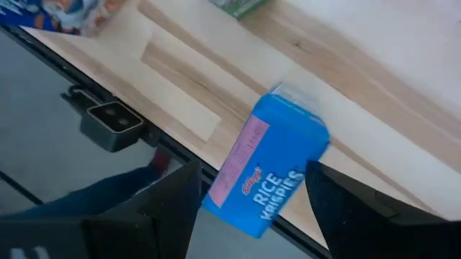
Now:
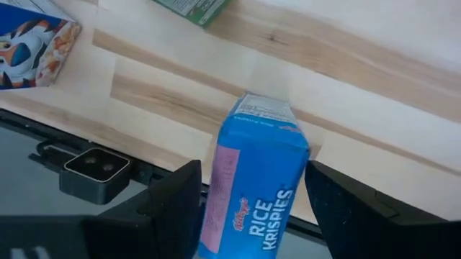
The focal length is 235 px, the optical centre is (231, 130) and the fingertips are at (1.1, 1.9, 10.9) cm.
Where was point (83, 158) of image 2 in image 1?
[104, 108]
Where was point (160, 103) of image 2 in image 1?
[182, 77]
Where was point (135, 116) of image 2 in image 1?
[157, 83]
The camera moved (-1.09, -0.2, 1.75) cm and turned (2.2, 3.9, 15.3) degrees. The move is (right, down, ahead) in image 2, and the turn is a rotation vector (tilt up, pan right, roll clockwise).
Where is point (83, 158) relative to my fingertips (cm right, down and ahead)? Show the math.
Same point in image 1: (104, 108)
Lens distortion: small
With the camera's turn undone = (104, 108) rotated by (-2.2, -3.9, -15.3) degrees = (83, 154)
Parallax in y = 154 - 158 = -4 px, too small to triangulate
Estimated depth ≈ 21.6 cm
Right of the camera ≈ -13.9 cm
Down from the camera ≈ 2.6 cm
From the fingertips = (right, down, depth) - fingertips = (-13.9, 2.6, 21.6) - (1.1, 1.9, 10.9) = (-15.0, 0.7, 10.7) cm
Between the fingers? no
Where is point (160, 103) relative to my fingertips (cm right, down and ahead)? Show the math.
Same point in image 1: (182, 77)
Lens distortion: small
With the camera's turn undone = (182, 77) rotated by (-2.2, -3.9, -15.3) degrees = (154, 102)
Parallax in x = 154 - 160 = -6 px, too small to triangulate
Estimated depth ≈ 22.7 cm
Right of the camera ≈ -7.0 cm
Down from the camera ≈ -2.7 cm
From the fingertips = (right, down, depth) - fingertips = (-7.0, -2.7, 22.7) - (1.1, 1.9, 10.9) = (-8.1, -4.6, 11.8) cm
Between the fingers? no
